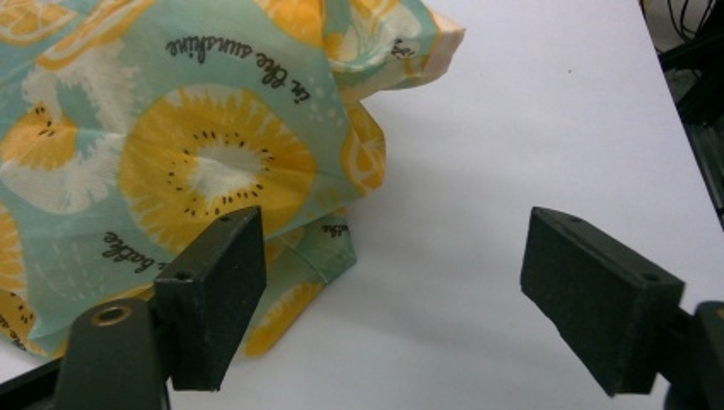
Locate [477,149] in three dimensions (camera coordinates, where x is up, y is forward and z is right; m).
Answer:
(0.028, 0.192, 0.060)

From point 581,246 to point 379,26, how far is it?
0.285 ft

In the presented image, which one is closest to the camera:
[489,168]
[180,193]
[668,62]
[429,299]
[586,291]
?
[586,291]

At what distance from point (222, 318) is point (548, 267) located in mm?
75

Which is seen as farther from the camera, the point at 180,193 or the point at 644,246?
the point at 644,246

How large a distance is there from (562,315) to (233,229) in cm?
7.7

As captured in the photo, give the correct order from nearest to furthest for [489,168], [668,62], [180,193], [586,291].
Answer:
1. [586,291]
2. [180,193]
3. [489,168]
4. [668,62]

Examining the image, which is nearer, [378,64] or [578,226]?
[578,226]

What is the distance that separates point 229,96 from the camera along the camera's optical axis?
11.2 centimetres

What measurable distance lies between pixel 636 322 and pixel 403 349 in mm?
85

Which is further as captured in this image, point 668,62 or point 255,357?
point 668,62

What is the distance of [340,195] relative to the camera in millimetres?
133

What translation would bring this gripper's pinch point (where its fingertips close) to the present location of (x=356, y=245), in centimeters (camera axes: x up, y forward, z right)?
(-1.1, 4.9, -1.1)

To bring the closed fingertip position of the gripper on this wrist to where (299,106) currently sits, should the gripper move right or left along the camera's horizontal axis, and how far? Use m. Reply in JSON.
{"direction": "left", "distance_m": 0.028}

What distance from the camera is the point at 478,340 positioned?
0.138m

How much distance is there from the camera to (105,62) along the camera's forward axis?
109 mm

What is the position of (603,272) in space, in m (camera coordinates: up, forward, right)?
(-0.013, 0.072, 0.048)

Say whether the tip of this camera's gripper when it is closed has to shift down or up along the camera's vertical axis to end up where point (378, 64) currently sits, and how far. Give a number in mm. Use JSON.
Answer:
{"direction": "up", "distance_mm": 51}

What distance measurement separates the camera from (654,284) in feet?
0.210

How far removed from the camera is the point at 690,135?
3.546 ft

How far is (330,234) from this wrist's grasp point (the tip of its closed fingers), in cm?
4.7

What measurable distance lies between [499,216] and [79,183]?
6.27 inches

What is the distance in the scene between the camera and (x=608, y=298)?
71 millimetres

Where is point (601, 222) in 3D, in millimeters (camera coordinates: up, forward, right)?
(-8, 165, 108)

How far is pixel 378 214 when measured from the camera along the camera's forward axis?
6.70 inches

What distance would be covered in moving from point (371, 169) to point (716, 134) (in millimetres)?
1411

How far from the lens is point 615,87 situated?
0.219 m
